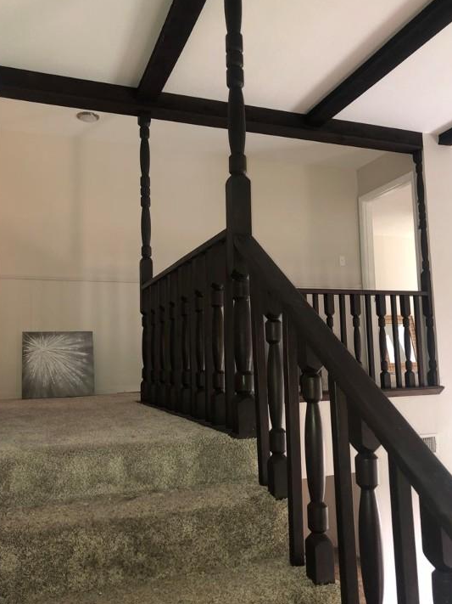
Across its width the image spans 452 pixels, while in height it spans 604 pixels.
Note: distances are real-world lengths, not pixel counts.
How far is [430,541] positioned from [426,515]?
51 millimetres

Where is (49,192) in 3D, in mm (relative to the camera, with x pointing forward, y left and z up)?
(4860, 1630, 1011)

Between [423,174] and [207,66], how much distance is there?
2523 mm

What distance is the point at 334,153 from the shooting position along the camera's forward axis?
561cm

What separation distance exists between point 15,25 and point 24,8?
177 millimetres

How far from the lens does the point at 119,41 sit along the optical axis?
329 centimetres

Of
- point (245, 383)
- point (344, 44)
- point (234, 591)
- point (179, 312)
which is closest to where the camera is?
point (234, 591)

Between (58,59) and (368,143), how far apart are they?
2.75 metres

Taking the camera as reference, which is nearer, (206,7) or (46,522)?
(46,522)

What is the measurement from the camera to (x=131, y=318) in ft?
16.5

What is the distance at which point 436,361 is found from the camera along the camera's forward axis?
4.85 meters

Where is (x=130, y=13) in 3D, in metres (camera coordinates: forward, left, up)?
(3.04, 0.55, 1.67)

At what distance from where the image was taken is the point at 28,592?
145cm

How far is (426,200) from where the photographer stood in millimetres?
5030

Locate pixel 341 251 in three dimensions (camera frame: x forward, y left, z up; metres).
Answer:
(5.85, -1.29, 0.57)

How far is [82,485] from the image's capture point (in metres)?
1.82

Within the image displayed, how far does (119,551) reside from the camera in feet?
5.04

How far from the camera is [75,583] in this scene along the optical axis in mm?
1487

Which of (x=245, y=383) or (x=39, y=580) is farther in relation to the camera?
(x=245, y=383)

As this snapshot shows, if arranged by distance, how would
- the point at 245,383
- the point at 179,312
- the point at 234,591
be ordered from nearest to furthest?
the point at 234,591
the point at 245,383
the point at 179,312

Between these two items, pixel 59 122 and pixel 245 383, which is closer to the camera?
pixel 245 383

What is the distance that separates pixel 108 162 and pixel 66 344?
1789mm

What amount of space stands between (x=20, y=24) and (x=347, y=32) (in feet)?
6.49
